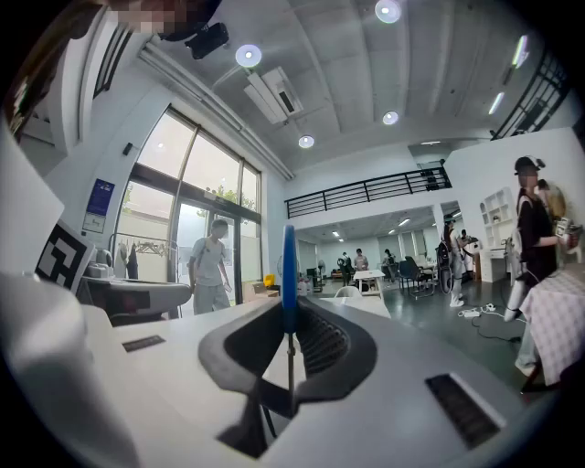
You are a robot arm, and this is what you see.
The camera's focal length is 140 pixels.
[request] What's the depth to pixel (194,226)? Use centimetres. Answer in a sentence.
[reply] Pixel (194,226) appears at a camera distance of 231.1 cm.
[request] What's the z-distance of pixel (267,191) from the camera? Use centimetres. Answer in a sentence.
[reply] The estimated depth of pixel (267,191) from the camera is 439.8 cm.
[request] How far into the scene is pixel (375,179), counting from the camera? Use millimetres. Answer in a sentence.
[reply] In this image, the depth of pixel (375,179) is roughly 3862 mm.
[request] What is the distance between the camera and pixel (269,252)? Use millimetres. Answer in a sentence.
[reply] From the viewpoint of this photo, pixel (269,252) is 3930 mm away.
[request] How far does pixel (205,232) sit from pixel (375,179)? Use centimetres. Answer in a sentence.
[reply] Going straight from pixel (375,179) to pixel (205,232) covers 490.3 cm.
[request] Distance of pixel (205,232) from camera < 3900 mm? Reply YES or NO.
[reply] YES.
